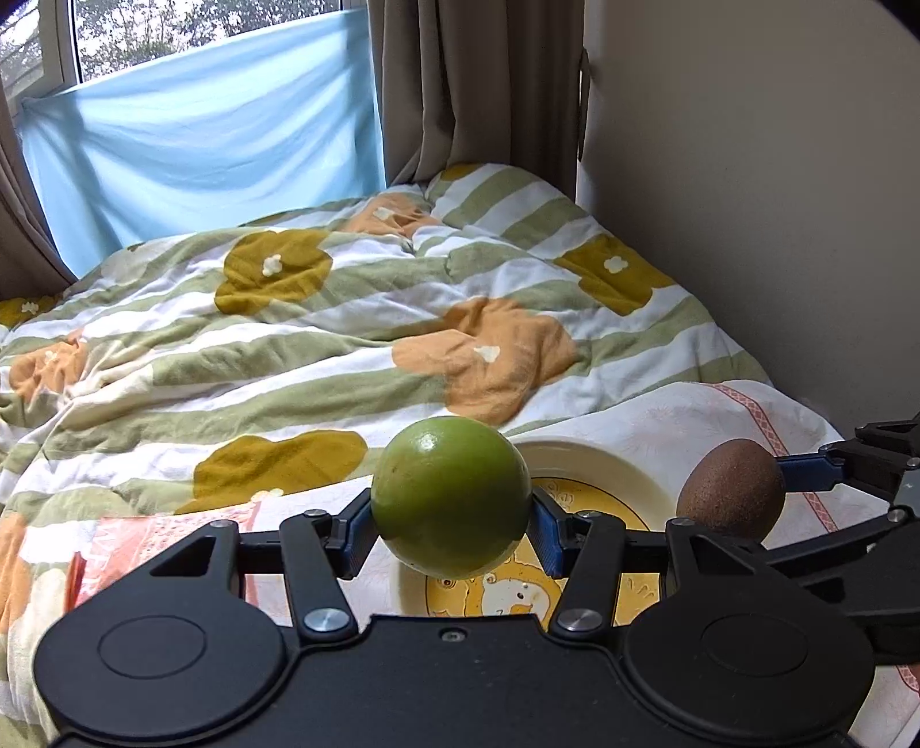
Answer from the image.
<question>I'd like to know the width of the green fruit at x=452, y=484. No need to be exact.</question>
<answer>It's about 5 cm across.</answer>
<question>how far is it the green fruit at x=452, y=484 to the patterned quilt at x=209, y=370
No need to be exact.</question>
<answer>It comes to 66 cm.</answer>
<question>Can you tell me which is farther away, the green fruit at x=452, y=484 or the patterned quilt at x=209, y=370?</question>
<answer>I think the patterned quilt.</answer>
